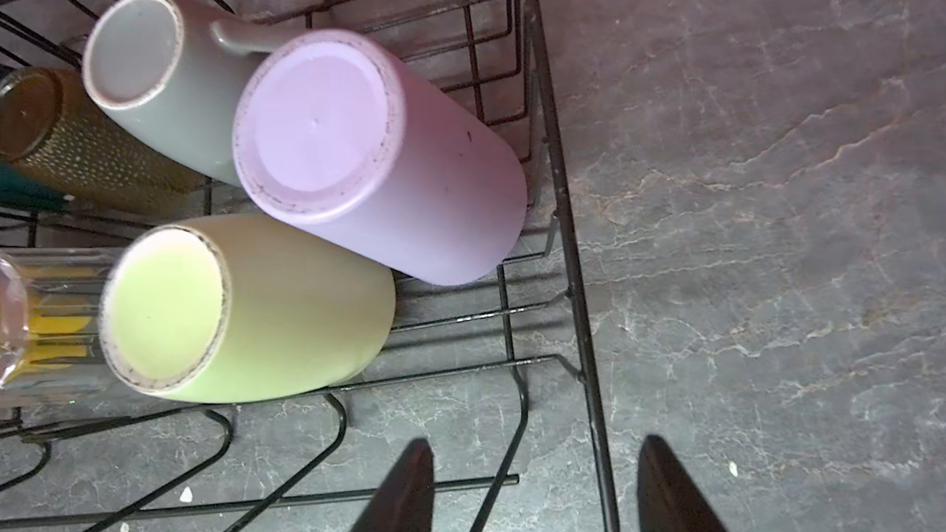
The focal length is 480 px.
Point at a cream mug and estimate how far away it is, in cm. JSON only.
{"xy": [171, 56], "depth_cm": 20.4}
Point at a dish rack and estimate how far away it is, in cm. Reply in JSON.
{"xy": [481, 373], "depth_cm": 28.1}
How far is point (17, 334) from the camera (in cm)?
21.5
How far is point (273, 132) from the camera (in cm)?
15.4
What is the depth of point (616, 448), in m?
0.258
